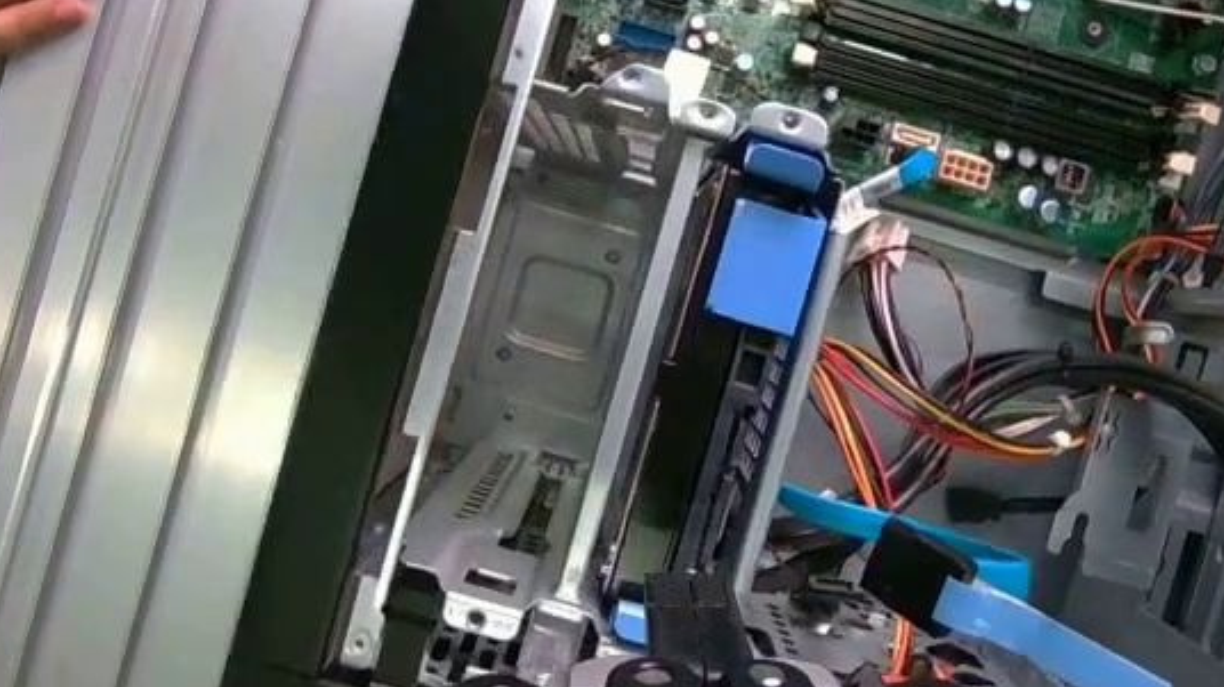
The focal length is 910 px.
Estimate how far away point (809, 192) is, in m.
0.20
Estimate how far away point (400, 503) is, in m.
0.19
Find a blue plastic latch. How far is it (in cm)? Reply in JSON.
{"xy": [770, 247], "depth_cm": 19.8}
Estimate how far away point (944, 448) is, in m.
0.29
